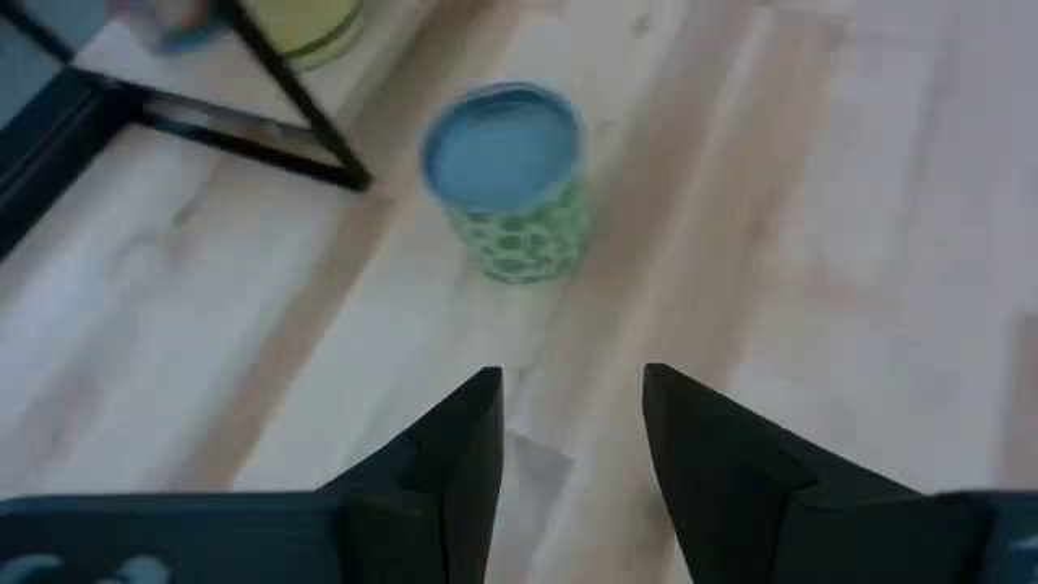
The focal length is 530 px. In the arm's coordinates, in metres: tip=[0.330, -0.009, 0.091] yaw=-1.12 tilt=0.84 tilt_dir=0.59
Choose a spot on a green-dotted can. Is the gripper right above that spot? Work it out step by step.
Green-dotted can: pixel (503, 143)
Going straight down, the gripper lands at: (593, 472)
Gap right in the image ≈ -0.026 m
Gap up in the image ≈ 0.118 m
Image right, in the arm's axes = (cos(yaw), sin(yaw)) = (cos(-1.12), sin(-1.12)) = (0.436, -0.900)
Image up, in the arm's axes = (-sin(yaw), cos(yaw)) = (0.900, 0.436)
Move = gap right * image right + gap up * image up = -0.026 * (0.436, -0.900) + 0.118 * (0.900, 0.436) = (0.095, 0.075) m
New position = tip + move = (0.330, -0.009) + (0.095, 0.075) = (0.425, 0.066) m
Length of the move = sqrt(0.095^2 + 0.075^2) = 0.121 m
Lined up (within 0.02 m)? 0.121 >= 0.02, so no
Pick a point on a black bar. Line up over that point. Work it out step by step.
Black bar: pixel (326, 135)
Going straight down, the gripper lands at: (593, 472)
Gap right in the image ≈ -0.113 m
Gap up in the image ≈ 0.146 m
Image right, in the arm's axes = (cos(yaw), sin(yaw)) = (cos(-1.12), sin(-1.12)) = (0.436, -0.900)
Image up, in the arm's axes = (-sin(yaw), cos(yaw)) = (0.900, 0.436)
Move = gap right * image right + gap up * image up = -0.113 * (0.436, -0.900) + 0.146 * (0.900, 0.436) = (0.082, 0.165) m
New position = tip + move = (0.330, -0.009) + (0.082, 0.165) = (0.412, 0.156) m
Length of the move = sqrt(0.082^2 + 0.165^2) = 0.184 m
Already lined up (within 0.02 m)? 0.184 >= 0.02, so no
